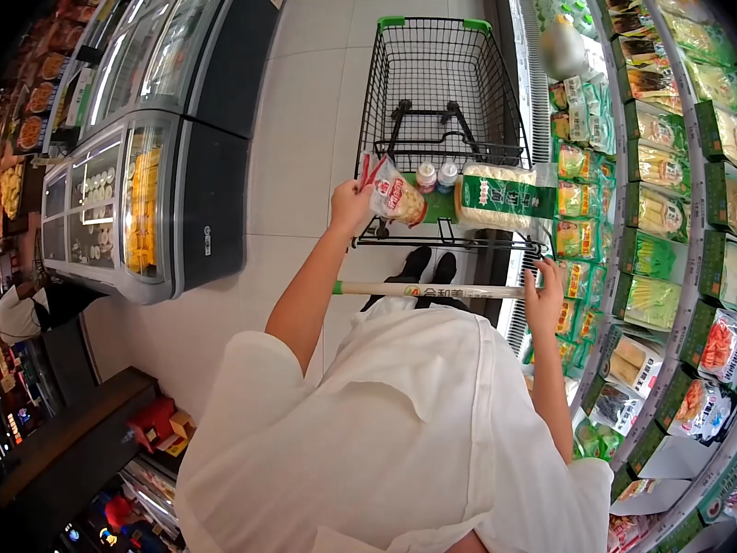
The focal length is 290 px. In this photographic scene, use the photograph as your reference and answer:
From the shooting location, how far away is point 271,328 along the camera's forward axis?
1.390ft

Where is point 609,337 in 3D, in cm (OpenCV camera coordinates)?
(71.5, 17.2, 60.6)

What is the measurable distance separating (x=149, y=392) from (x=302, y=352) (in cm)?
303.7

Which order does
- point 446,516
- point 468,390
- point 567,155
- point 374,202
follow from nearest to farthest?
point 446,516, point 468,390, point 374,202, point 567,155

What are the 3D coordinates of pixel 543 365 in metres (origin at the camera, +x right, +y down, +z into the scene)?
(0.327, 0.164, 0.443)

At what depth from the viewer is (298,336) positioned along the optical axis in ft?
1.428

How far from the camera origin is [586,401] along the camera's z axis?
0.644m

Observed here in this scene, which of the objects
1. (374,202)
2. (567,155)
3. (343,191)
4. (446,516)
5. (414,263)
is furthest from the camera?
(414,263)

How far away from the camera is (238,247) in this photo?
67.94 inches

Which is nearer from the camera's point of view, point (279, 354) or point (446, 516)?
point (446, 516)

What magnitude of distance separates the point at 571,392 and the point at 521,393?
848 millimetres

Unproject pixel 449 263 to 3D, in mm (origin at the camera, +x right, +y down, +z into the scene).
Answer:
(432, -71, 1485)

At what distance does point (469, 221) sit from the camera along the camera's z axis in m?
0.685

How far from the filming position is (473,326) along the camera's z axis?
41.2 centimetres

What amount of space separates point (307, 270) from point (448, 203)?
0.485 m

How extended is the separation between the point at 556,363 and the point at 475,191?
0.428 metres

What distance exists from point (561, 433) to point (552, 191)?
20.72 inches

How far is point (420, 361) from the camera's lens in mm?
320

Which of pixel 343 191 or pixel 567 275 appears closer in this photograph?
pixel 343 191

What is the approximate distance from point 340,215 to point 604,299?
0.804 m

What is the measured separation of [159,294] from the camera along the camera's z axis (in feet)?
3.412

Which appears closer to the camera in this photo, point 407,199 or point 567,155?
point 407,199

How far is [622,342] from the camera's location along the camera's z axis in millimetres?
543
